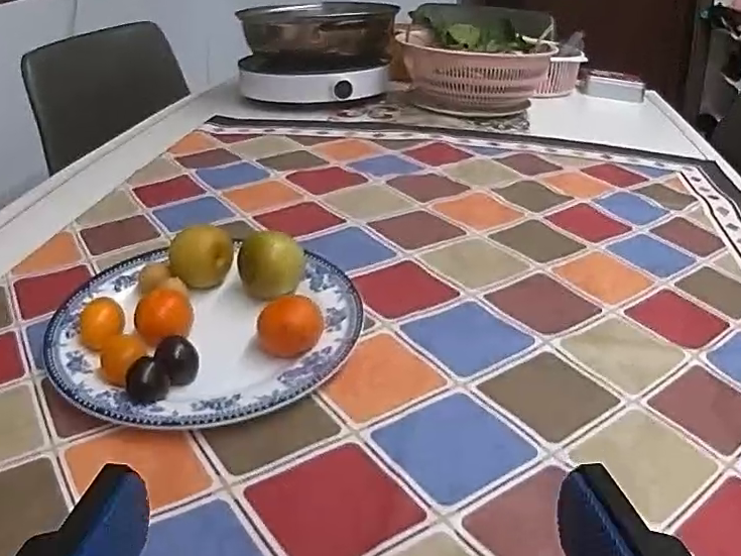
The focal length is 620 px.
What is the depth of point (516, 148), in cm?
76.5
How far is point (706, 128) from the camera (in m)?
2.05
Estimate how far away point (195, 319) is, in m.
0.43
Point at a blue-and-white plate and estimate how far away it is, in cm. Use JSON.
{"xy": [240, 384], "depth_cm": 36.8}
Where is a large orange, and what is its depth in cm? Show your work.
Position in the image: (290, 325)
Edge pixels: (257, 325), (323, 325)
Size in pixels = 323 - 257 = 66 px
True size ≈ 4.1 cm
Depth = focal length · true size / size in pixels = 620 · 4.1 / 66 = 38.5 cm
